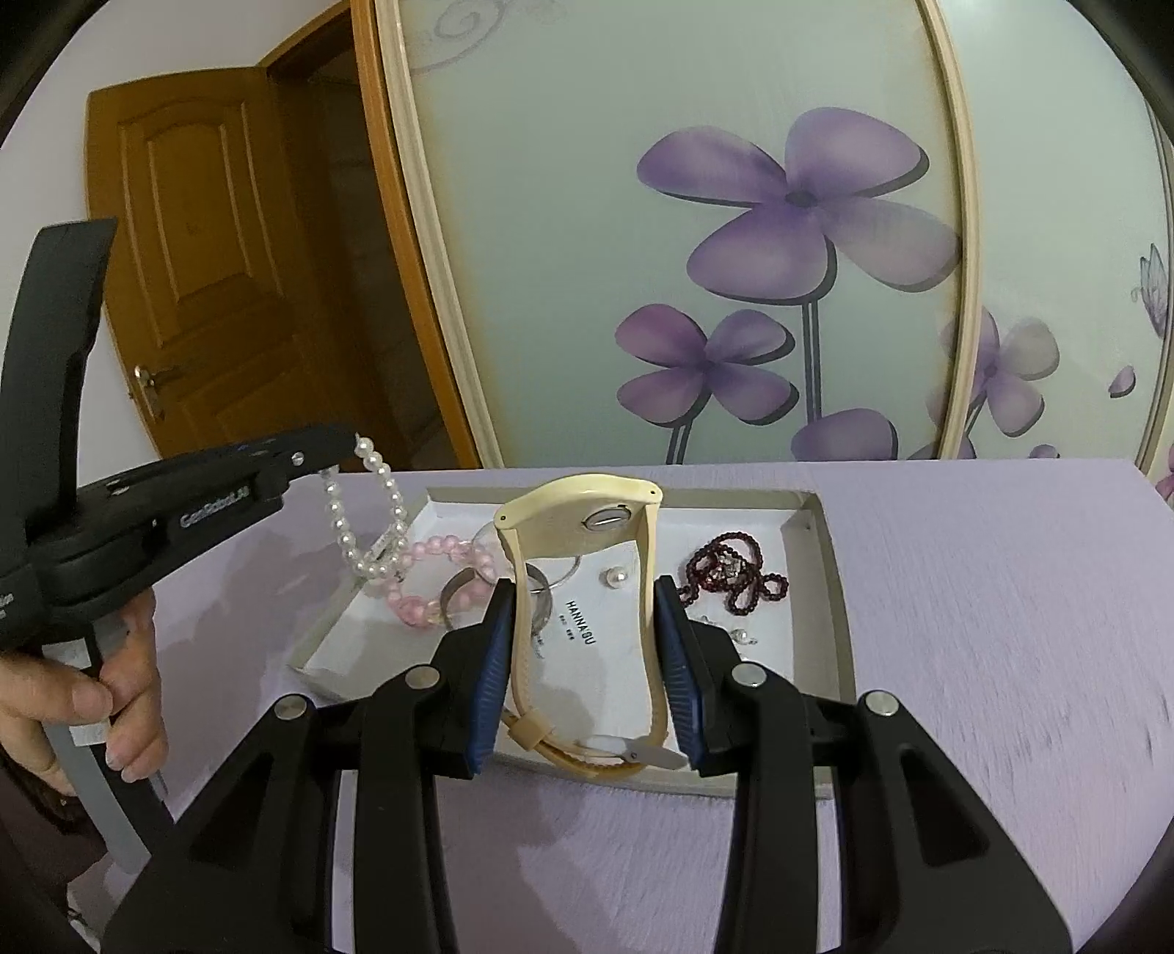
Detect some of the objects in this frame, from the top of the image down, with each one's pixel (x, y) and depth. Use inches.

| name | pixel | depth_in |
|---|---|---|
| dark red bead bracelet | [716, 566] | 10.2 |
| pink bead bracelet | [416, 611] | 10.3 |
| silver bangle | [542, 613] | 10.1 |

